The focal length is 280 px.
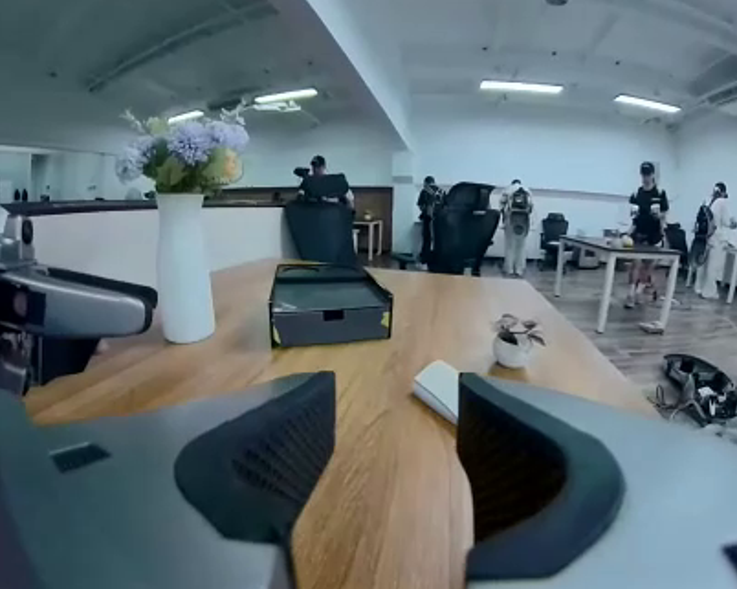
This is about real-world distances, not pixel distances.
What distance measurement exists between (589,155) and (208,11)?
6.38m

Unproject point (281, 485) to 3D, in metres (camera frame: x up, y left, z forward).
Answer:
(-0.067, 0.031, 0.090)

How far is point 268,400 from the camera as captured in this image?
91 millimetres

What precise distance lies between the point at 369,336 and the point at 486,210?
1311 millimetres

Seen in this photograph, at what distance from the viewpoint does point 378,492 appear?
0.719 feet

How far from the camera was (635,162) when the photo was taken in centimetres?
343.9

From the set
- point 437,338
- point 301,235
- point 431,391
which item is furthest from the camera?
point 301,235

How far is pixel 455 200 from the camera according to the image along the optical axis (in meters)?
1.44

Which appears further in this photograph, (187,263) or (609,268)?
(609,268)

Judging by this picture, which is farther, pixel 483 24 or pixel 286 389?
pixel 483 24

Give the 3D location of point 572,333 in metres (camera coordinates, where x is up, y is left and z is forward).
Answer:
(-0.093, -0.406, 0.482)

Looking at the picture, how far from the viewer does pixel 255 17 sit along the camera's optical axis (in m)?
2.22

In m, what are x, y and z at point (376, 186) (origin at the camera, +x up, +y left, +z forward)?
(2.072, -0.140, 5.051)

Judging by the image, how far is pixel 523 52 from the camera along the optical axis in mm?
2653

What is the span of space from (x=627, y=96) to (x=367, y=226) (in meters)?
5.20

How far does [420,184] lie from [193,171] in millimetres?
4966

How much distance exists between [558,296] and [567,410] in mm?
3725

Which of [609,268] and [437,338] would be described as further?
[609,268]

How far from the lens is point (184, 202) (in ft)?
1.21

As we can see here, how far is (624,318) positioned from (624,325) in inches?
9.11

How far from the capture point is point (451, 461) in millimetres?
246

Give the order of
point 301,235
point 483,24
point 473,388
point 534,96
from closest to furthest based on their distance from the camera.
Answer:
point 473,388 → point 301,235 → point 483,24 → point 534,96

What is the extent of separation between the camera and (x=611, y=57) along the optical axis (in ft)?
7.09
